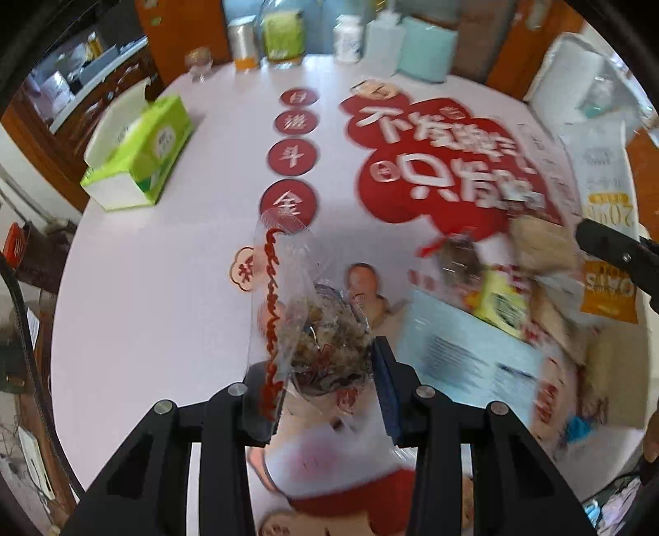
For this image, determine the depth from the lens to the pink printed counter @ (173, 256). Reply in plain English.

The pink printed counter @ (173, 256) lies at roughly 20.0cm from the camera.

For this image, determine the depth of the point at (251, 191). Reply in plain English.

The point at (251, 191) lies at roughly 22.5cm from the camera.

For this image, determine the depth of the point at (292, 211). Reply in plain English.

The point at (292, 211) lies at roughly 21.8cm from the camera.

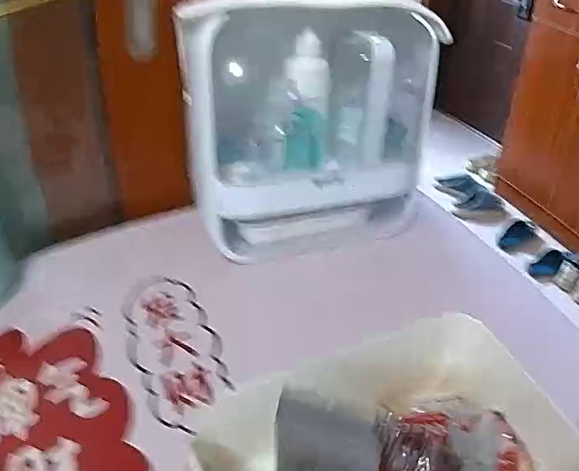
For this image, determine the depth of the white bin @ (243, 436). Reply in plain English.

The white bin @ (243, 436) lies at roughly 34.7cm from the camera.

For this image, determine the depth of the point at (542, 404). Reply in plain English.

The point at (542, 404) lies at roughly 31.5cm from the camera.

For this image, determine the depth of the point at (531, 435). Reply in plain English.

The point at (531, 435) lies at roughly 32.7cm from the camera.

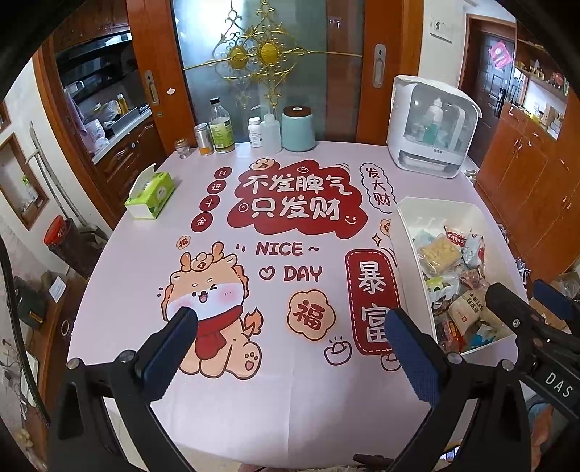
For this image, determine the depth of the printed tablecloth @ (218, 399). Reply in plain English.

The printed tablecloth @ (218, 399) lies at roughly 27.0cm from the camera.

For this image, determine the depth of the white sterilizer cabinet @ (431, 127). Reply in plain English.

The white sterilizer cabinet @ (431, 127) lies at roughly 47.9cm from the camera.

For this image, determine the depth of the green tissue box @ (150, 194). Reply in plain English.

The green tissue box @ (150, 194) lies at roughly 48.1cm from the camera.

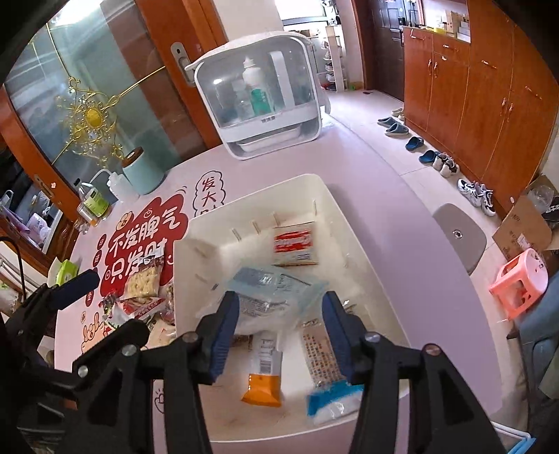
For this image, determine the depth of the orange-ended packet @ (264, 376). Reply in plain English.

The orange-ended packet @ (264, 376) lies at roughly 22.8cm from the camera.

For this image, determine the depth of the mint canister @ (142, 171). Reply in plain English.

The mint canister @ (142, 171) lies at roughly 51.6cm from the camera.

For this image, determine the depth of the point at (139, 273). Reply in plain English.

The point at (139, 273) lies at roughly 36.5cm from the camera.

